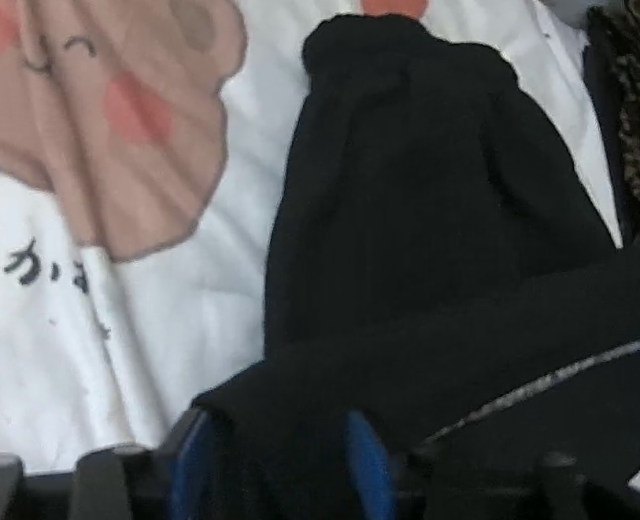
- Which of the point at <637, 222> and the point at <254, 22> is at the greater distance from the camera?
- It's the point at <637, 222>.
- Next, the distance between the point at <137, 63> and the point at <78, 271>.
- Estimated: 3.9 inches.
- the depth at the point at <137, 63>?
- Its depth is about 9.3 inches.
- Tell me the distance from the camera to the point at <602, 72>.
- The point at <602, 72> sits about 17.7 inches away.
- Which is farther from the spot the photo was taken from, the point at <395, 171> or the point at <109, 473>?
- Looks like the point at <395, 171>.
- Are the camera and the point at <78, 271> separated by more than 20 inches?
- No.
